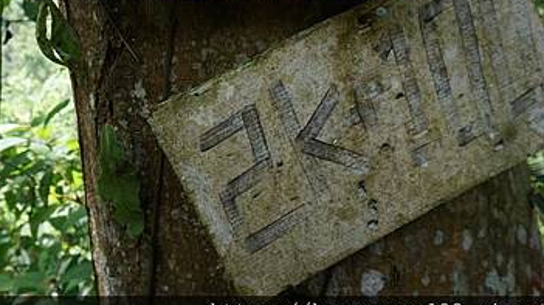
- Can I get the width of the green leaf at (120, 183)? Give it in cm.
= 3.1
- What's the depth of the green leaf at (120, 183) in this frame? Give it in cm.
= 68.6
- Find the distance between the thin branch at (0, 101) and the camera. Give it in cm.
= 94.0
- How long is the green leaf at (120, 183)? Give it in cm.
= 8.3
